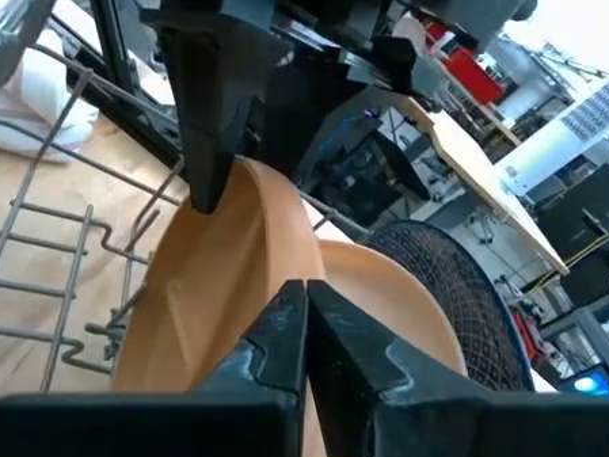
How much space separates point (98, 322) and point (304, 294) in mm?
254

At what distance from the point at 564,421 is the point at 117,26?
0.504 meters

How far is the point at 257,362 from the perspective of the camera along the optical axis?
2.56 inches

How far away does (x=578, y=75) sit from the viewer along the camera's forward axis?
4379mm

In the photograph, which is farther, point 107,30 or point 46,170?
point 107,30

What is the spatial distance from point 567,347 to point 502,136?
1868mm

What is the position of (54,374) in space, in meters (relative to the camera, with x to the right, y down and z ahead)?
(-0.152, 0.090, 0.252)

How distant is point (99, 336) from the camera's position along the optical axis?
0.290 meters

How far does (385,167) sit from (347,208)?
13.35 inches

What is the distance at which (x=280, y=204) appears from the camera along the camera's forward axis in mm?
142

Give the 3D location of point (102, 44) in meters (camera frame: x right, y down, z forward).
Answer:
(-0.210, -0.192, 0.438)

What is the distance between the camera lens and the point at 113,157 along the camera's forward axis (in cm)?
43.0

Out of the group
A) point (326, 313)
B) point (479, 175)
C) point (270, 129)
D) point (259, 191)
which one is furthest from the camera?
point (479, 175)

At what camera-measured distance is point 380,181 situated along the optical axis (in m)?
2.727

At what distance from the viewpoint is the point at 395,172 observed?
2.644 meters

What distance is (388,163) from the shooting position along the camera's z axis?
269.2cm

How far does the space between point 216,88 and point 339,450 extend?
0.411 ft

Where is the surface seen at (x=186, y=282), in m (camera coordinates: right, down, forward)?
(-0.049, 0.022, 0.177)

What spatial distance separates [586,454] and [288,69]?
0.653 feet

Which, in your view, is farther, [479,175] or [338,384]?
[479,175]

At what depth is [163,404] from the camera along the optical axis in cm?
3.3

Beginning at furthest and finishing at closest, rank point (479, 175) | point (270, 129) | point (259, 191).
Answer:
point (479, 175), point (270, 129), point (259, 191)

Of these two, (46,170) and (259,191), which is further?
(46,170)
